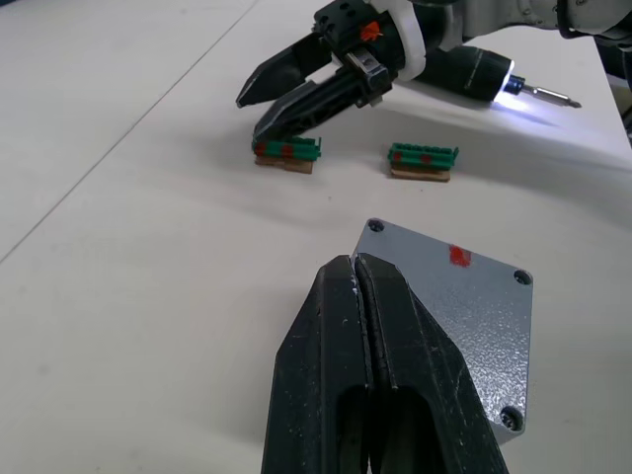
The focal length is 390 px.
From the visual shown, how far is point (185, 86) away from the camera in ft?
1.042

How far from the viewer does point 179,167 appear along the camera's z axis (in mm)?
257

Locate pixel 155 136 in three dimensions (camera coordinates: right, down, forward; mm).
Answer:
(-114, -71, 276)

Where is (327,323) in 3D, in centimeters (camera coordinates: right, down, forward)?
(0.2, 1.5, 6.6)

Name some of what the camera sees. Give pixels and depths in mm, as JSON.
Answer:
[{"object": "electric screwdriver", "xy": [495, 83], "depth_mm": 314}]

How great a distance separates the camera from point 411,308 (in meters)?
0.069

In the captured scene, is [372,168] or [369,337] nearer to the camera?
[369,337]

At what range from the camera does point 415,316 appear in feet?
0.221

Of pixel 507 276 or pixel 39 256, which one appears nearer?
pixel 507 276

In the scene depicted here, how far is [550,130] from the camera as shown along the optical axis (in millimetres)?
313

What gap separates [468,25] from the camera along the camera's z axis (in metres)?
0.236

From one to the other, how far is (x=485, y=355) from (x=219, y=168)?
0.643 feet

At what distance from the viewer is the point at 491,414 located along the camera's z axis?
11.2 centimetres

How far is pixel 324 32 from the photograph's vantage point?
0.787ft

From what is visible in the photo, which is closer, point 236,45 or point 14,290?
point 14,290

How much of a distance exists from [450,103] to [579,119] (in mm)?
112

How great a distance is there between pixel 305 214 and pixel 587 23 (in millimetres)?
196

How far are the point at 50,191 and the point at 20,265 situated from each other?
5.6 cm
